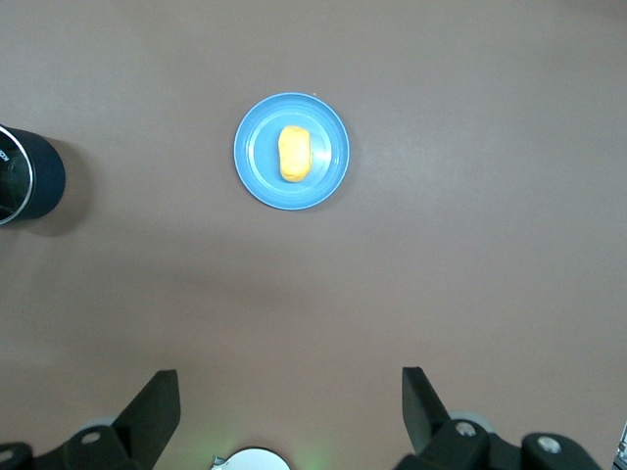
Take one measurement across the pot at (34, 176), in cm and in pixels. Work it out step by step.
Physical span ≈ 14.4 cm
Edge pixels: (32, 133), (32, 218)
Apparent span = 218 - 133 = 85 px
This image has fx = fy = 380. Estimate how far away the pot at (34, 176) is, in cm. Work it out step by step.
Depth = focal length × physical span / apparent span = 380 × 14.4 / 85 = 64.4 cm
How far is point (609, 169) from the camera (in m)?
0.663
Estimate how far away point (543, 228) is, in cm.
67.8
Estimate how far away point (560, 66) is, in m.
0.643
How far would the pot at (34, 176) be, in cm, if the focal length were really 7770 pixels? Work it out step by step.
Depth = focal length × physical span / apparent span = 7770 × 14.4 / 85 = 1316.3 cm
